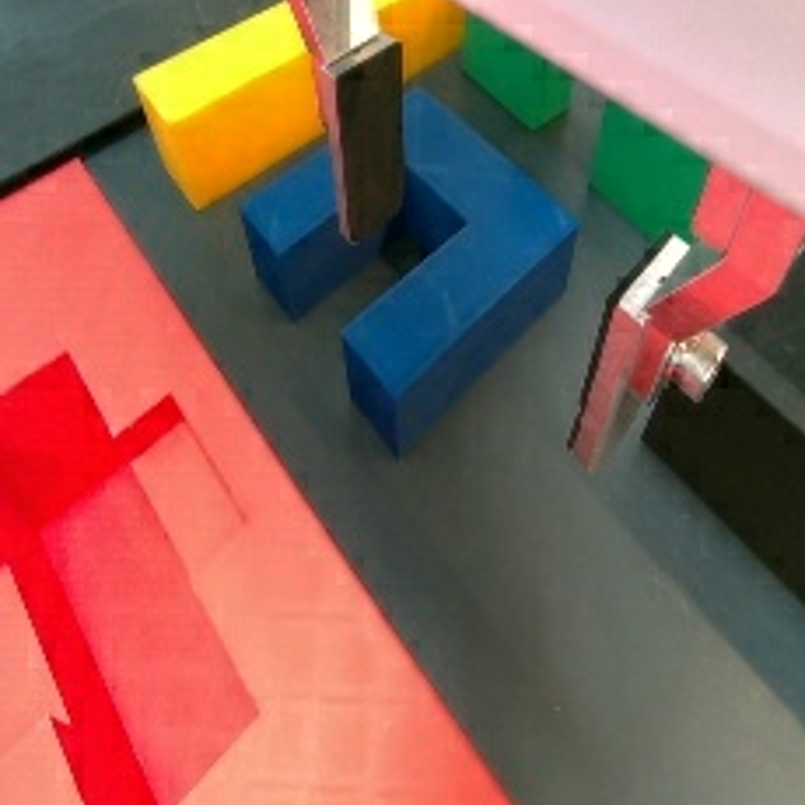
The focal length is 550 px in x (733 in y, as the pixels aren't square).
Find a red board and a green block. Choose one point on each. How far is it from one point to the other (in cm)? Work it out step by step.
Red board: pixel (190, 666), depth ≈ 16.6 cm
Green block: pixel (530, 89), depth ≈ 28.8 cm
Offset across the image ≈ 22.5 cm
Depth offset = 28.8 - 16.6 = 12.2 cm
Total distance = √(offset across the image² + depth offset²) = √(22.5² + 12.2²) = 25.6 cm
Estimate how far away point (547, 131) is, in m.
0.300
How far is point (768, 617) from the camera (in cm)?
18.5
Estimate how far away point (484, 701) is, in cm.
17.1
